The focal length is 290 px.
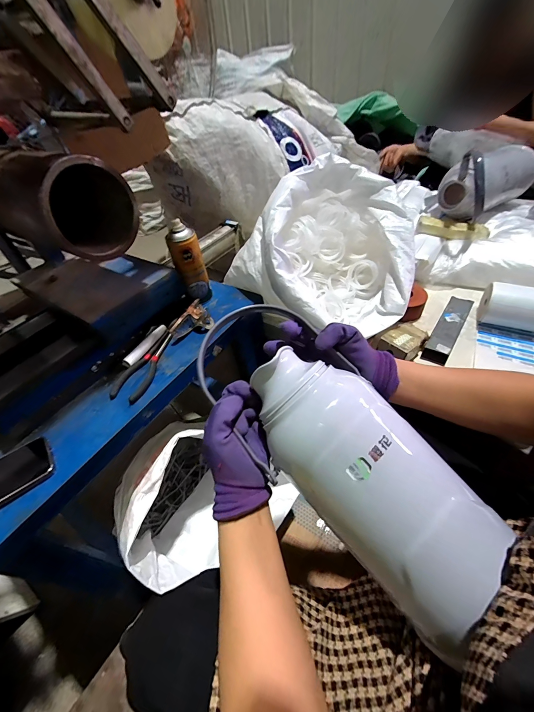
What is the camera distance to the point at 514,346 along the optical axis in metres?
0.59

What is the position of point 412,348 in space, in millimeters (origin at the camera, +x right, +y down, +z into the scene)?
(280, -14, 556)

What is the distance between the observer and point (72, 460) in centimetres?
44.8

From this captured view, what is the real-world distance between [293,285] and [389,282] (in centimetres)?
22.2

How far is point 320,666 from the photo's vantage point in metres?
0.31

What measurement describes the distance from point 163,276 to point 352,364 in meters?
0.41

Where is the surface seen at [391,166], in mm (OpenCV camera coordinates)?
(572, -870, 1330)

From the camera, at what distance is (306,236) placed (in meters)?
0.63

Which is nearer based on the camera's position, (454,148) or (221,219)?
(221,219)

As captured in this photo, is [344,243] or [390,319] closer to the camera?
[390,319]

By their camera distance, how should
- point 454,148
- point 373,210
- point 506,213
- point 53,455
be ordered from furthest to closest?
1. point 454,148
2. point 506,213
3. point 373,210
4. point 53,455

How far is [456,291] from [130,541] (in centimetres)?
89.6

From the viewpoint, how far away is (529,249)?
2.158 ft

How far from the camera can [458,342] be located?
1.975 feet

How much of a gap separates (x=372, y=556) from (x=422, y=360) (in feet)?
1.35

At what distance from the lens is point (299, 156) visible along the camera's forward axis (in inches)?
32.73

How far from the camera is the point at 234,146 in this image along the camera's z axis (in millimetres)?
734

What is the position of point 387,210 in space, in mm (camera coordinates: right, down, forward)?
(260, -315, 627)

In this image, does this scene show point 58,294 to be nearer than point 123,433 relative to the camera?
No

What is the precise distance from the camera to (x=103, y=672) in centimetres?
64.1

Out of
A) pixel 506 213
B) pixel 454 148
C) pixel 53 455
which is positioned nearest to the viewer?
pixel 53 455

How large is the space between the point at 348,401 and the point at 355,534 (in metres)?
0.13

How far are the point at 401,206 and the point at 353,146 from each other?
0.52m
